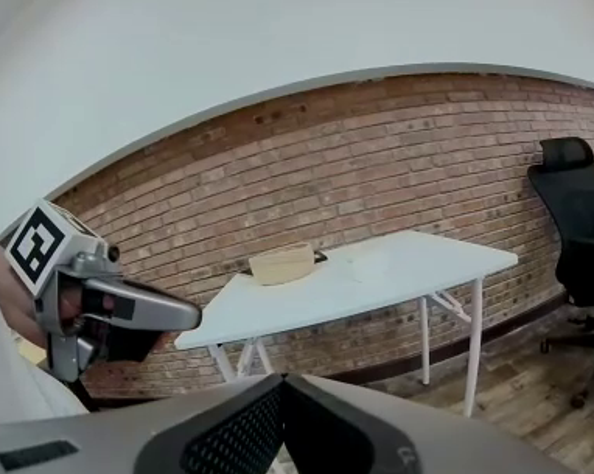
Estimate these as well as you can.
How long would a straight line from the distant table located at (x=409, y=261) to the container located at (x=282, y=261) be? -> 13.8 in
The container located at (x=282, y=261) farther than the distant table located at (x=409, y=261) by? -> 3.9 in
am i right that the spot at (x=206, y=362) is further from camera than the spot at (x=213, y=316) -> Yes
